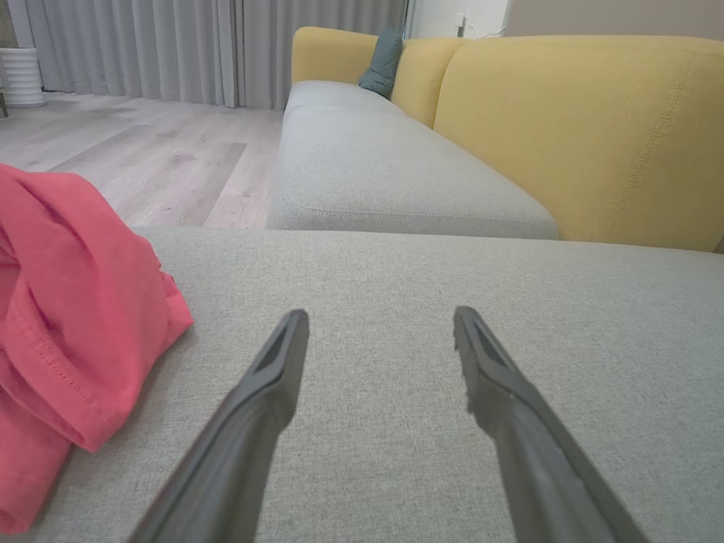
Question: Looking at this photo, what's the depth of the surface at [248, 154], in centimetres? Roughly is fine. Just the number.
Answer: 213

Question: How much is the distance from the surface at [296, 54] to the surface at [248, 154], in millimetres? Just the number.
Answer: 997

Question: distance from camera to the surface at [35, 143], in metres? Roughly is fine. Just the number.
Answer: 1.87

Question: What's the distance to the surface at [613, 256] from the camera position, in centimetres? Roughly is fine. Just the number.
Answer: 47

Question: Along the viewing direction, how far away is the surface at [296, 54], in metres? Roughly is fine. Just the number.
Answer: 2.62

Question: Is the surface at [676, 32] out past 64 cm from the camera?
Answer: Yes

